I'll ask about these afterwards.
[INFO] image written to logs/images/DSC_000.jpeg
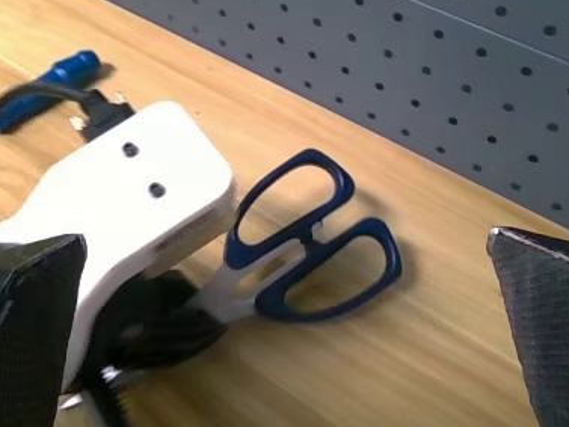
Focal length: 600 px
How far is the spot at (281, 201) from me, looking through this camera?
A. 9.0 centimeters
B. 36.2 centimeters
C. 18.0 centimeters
B.
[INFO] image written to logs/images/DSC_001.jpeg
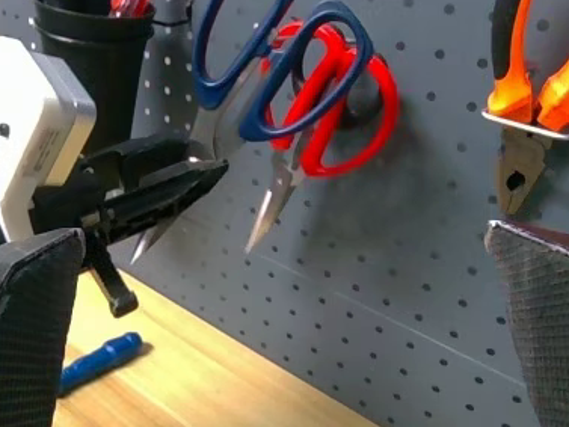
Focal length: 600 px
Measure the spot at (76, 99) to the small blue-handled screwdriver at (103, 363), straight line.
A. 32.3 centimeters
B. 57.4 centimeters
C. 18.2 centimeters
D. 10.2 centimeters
A.
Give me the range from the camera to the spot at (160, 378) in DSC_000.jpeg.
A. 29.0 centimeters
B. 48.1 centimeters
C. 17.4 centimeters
A.
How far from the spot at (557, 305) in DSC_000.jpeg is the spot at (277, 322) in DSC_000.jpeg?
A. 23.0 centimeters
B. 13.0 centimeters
A.
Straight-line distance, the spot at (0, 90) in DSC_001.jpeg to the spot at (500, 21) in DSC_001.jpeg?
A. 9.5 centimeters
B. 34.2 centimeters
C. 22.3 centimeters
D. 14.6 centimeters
C.
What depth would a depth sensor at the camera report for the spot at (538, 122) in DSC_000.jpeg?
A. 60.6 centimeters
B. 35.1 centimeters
B.
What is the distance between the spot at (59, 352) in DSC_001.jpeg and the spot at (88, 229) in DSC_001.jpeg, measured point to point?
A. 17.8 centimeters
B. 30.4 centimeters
A.
